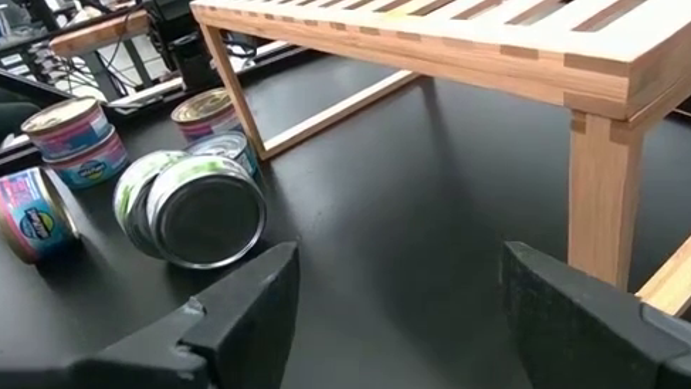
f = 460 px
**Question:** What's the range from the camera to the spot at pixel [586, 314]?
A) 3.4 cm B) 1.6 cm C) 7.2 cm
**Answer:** C) 7.2 cm

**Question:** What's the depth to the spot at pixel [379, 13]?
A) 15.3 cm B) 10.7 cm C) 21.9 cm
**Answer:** C) 21.9 cm

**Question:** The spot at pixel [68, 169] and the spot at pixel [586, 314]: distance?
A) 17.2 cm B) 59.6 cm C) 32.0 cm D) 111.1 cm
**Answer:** B) 59.6 cm

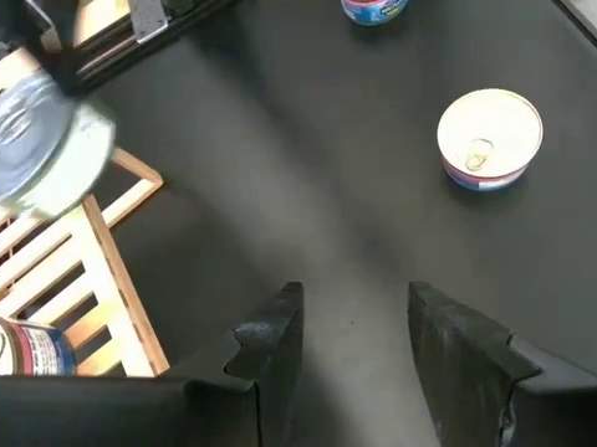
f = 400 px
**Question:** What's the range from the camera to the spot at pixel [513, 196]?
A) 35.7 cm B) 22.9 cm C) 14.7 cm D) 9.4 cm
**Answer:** A) 35.7 cm

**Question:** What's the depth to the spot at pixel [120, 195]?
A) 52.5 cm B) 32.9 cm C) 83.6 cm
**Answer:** A) 52.5 cm

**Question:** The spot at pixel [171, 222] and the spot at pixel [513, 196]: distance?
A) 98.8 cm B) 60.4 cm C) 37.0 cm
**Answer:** C) 37.0 cm

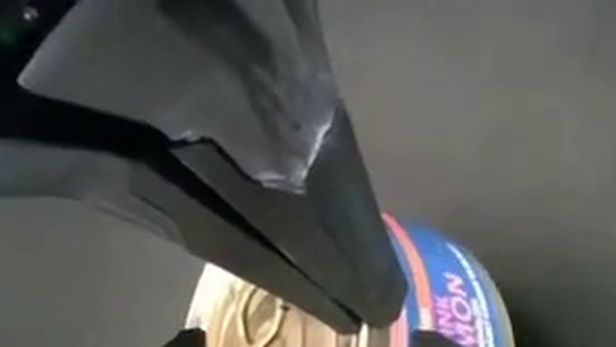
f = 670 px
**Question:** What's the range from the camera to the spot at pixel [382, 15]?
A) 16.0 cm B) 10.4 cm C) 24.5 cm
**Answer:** C) 24.5 cm

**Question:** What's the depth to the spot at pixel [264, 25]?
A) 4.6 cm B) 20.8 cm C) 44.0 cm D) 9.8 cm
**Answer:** D) 9.8 cm

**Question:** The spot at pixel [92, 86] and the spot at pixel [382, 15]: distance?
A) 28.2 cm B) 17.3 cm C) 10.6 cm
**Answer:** B) 17.3 cm

